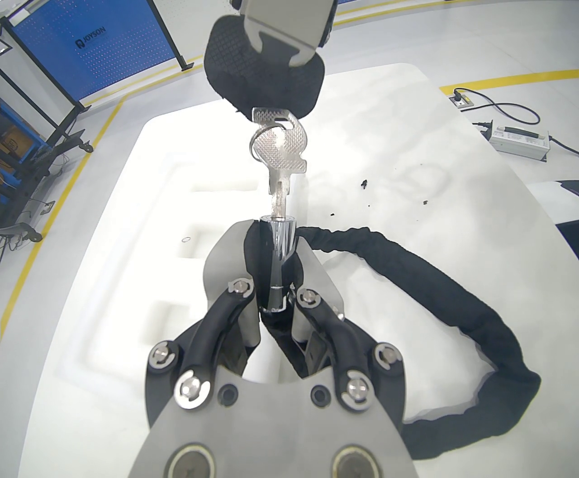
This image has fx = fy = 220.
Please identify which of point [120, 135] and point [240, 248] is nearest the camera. point [240, 248]
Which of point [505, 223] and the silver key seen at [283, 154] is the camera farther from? point [505, 223]
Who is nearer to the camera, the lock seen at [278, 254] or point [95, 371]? the lock seen at [278, 254]
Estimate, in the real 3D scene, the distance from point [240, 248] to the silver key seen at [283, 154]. about 46 millimeters
